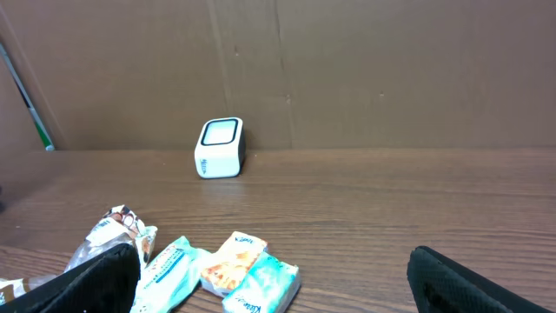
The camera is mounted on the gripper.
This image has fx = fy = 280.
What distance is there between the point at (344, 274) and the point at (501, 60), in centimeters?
45.3
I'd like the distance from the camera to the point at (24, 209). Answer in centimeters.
55.8
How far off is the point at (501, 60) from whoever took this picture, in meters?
0.473
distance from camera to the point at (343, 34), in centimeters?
52.3
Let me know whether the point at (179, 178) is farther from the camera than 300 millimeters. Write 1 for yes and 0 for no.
1
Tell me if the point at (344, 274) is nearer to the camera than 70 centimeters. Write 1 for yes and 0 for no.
1
